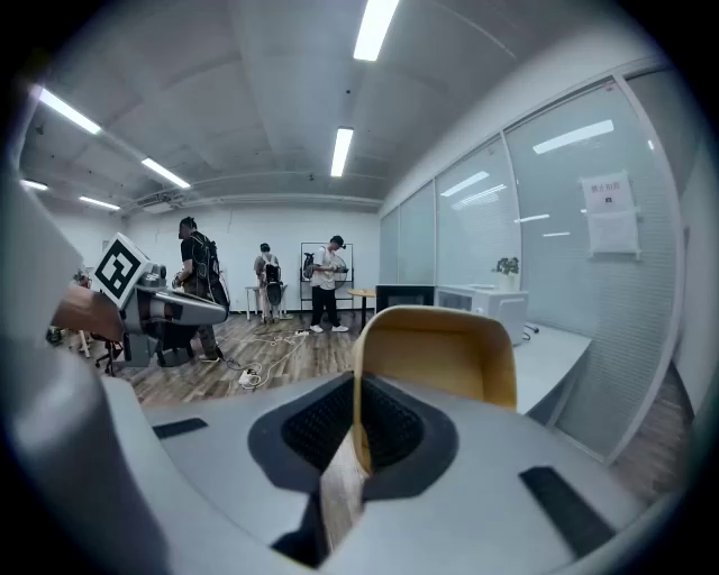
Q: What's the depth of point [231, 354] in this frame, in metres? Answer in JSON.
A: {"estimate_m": 1.739}
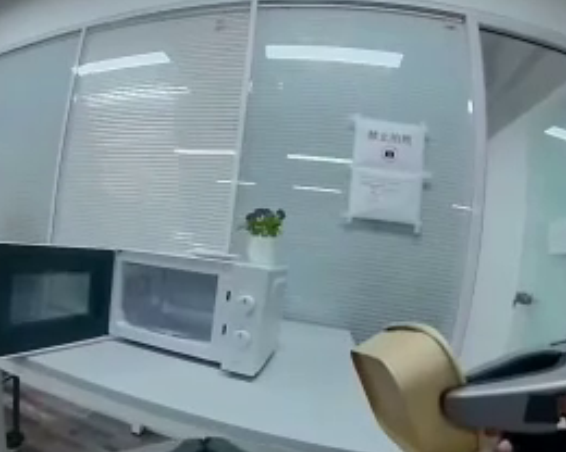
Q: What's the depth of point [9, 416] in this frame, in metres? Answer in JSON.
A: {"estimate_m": 1.012}
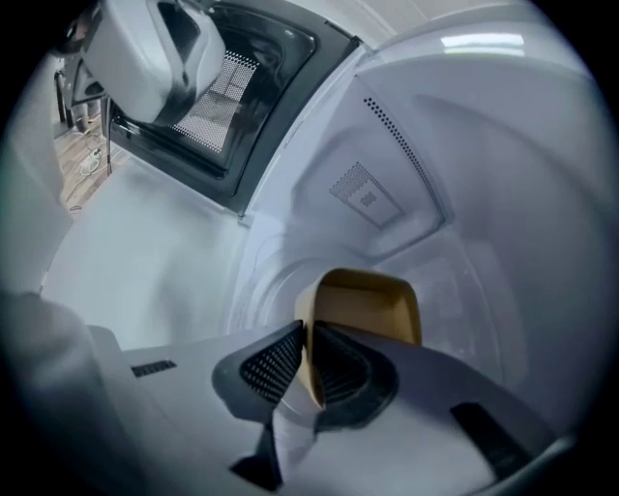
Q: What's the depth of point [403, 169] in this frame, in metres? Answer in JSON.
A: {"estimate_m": 0.135}
